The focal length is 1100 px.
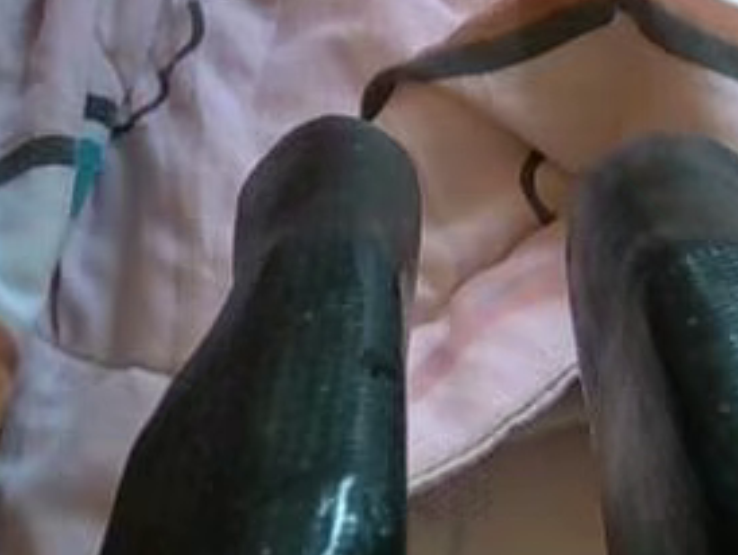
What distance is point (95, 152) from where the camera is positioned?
0.353 m

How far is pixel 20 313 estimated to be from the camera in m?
0.307

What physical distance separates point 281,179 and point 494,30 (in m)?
0.217

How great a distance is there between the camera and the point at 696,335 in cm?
6.9

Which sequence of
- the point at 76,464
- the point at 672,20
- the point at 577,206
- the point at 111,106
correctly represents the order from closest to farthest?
the point at 577,206 → the point at 672,20 → the point at 76,464 → the point at 111,106

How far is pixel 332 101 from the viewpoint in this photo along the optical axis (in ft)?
1.164

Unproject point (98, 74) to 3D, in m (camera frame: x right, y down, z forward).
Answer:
(-0.088, -0.066, 0.351)

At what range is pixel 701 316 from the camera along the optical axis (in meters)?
0.070

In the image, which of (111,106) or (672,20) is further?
(111,106)

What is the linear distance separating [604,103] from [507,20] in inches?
1.42

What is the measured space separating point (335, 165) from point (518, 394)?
0.595 ft

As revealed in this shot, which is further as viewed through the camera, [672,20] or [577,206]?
[672,20]

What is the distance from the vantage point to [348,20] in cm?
37.2

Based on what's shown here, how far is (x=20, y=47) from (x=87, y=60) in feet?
0.071

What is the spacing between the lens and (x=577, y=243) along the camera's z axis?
0.102 metres

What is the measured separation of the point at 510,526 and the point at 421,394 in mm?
49

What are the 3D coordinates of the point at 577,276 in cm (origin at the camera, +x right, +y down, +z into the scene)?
(2.0, 0.0, 10.3)

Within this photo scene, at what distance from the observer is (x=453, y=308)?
0.293 meters

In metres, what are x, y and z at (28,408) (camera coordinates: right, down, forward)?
(-0.101, 0.038, 0.335)

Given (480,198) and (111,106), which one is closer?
(480,198)

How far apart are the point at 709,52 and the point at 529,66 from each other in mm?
50

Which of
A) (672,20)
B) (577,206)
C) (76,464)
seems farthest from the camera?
(76,464)

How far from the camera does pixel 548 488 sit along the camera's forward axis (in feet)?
0.978
